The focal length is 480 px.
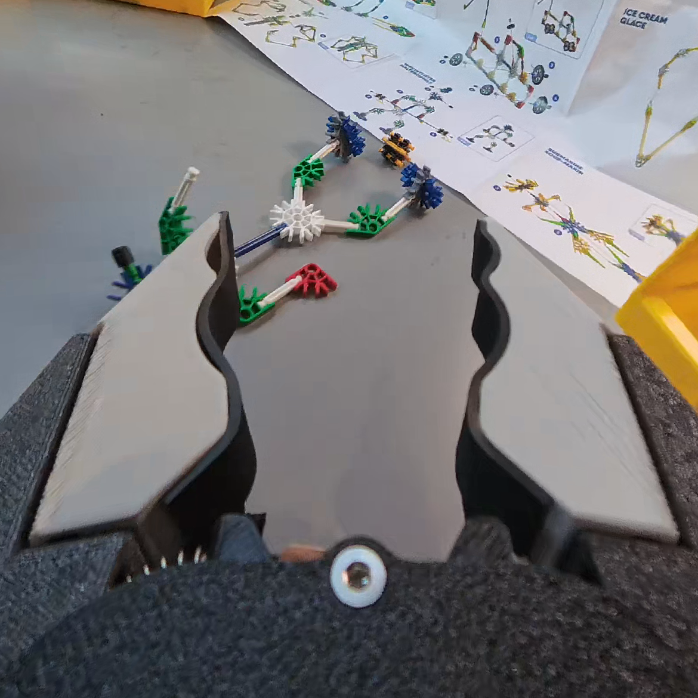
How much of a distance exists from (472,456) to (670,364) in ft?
0.807

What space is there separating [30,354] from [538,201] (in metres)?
0.369

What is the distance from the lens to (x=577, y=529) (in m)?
0.065

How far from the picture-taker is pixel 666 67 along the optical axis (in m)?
0.366

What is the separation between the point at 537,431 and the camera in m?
0.075

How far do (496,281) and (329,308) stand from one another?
199 millimetres

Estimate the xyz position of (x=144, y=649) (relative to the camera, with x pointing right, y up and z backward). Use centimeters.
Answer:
(-1.9, -2.8, -5.3)

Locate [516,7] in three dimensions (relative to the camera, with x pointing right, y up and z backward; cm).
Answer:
(16.7, 33.9, -42.0)

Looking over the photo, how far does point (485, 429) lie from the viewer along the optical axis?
2.97 inches

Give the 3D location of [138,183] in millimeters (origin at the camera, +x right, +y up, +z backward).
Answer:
(-148, 120, -328)

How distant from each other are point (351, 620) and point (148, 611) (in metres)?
0.021

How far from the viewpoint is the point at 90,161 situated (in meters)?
0.333

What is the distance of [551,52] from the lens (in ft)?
1.375

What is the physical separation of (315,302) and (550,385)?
0.226 meters

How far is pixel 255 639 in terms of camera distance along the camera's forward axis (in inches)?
2.08

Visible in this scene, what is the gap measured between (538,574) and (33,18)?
59.8 cm

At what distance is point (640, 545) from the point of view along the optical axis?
0.063 m

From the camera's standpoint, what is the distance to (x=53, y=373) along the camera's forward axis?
8.5 cm
